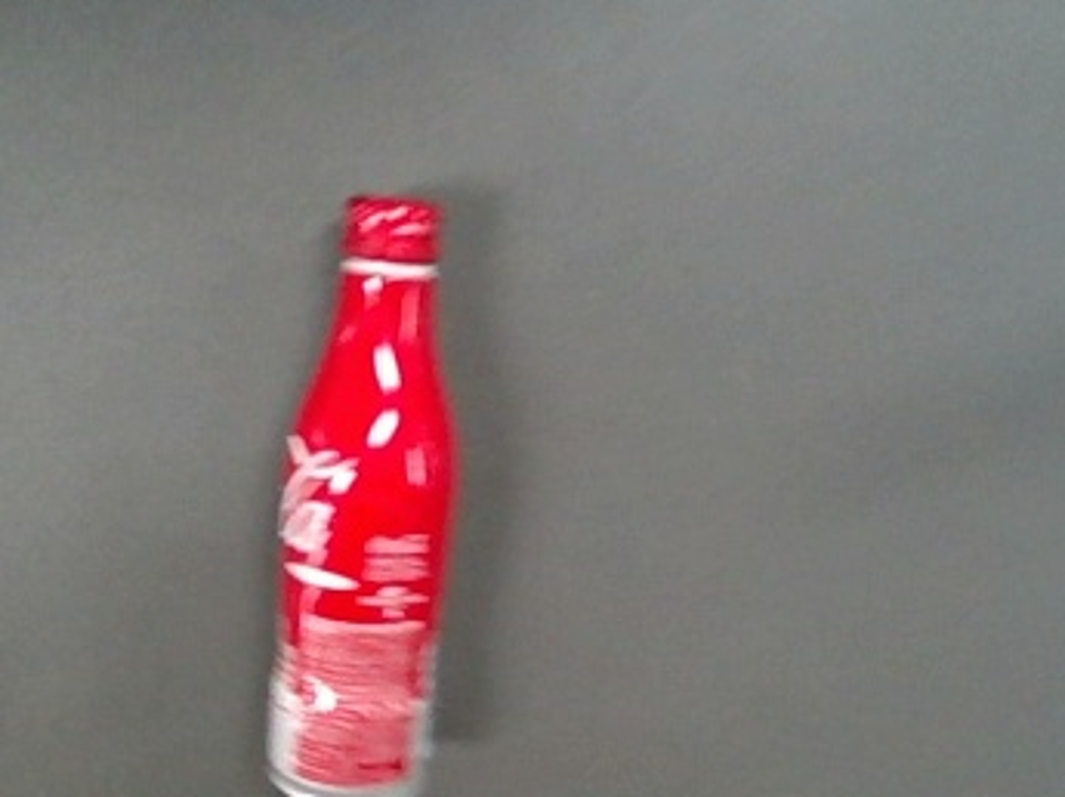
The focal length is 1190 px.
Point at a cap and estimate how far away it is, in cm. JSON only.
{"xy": [393, 230], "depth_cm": 32.6}
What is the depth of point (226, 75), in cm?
34.1
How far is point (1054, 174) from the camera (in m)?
0.352
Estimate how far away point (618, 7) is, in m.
0.337
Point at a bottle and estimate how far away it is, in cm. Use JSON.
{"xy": [365, 477], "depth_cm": 33.3}
